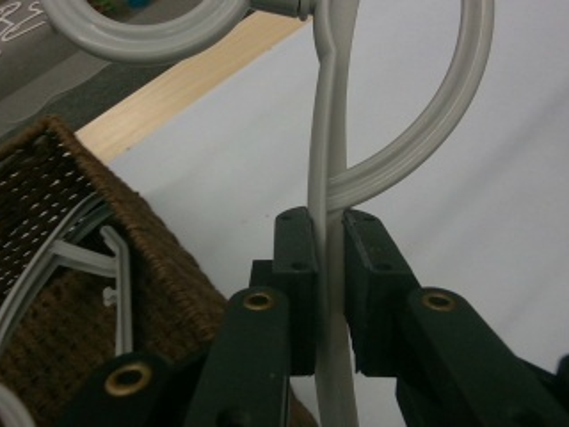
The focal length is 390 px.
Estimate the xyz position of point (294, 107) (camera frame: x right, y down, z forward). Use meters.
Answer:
(0.011, -0.114, 0.416)

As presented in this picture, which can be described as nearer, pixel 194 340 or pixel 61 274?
pixel 194 340

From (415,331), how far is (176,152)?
1.253 ft

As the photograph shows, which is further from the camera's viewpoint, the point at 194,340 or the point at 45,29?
the point at 45,29

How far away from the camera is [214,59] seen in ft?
1.655

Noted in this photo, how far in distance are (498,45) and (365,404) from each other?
1.283 ft

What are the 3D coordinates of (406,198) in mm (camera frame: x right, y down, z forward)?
(110, -14, 345)

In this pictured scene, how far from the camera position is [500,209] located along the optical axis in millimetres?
326

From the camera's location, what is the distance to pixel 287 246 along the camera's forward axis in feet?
0.275

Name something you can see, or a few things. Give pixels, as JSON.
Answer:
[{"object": "hanger", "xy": [328, 178]}]

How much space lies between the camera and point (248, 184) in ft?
1.240

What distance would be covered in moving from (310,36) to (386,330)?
0.458 metres

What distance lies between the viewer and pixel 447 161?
35.6 cm

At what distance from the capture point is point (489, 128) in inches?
14.37

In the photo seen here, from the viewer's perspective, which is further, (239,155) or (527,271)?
(239,155)

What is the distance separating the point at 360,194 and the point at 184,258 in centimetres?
23.4

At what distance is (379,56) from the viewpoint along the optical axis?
0.434 m

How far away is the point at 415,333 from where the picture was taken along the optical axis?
6.4 centimetres
